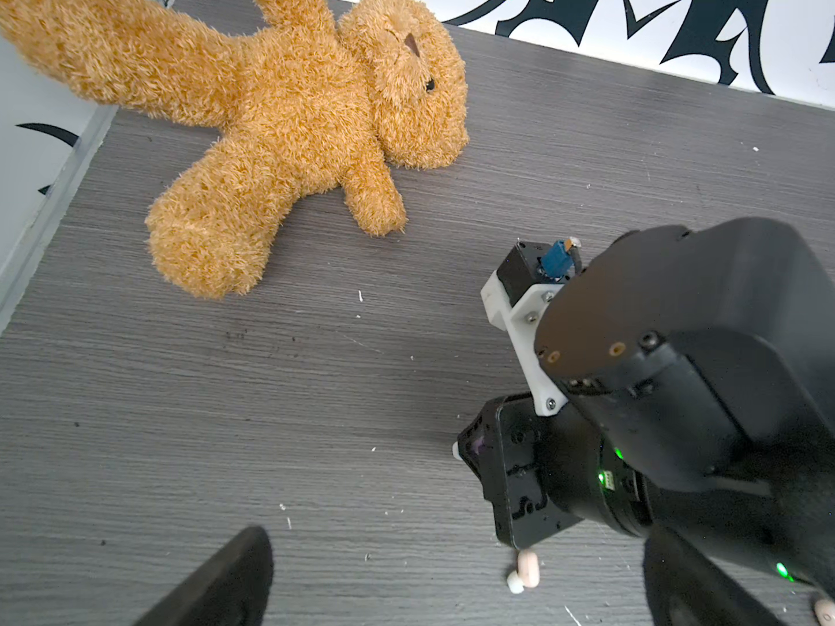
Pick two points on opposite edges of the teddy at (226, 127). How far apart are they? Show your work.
Actual span ~ 17.4 cm
Edge pixels: (226, 36), (226, 293)
Span in the image = 293 - 36 = 257 px
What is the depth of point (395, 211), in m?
0.340
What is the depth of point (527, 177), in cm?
42.1
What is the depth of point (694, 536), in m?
0.139
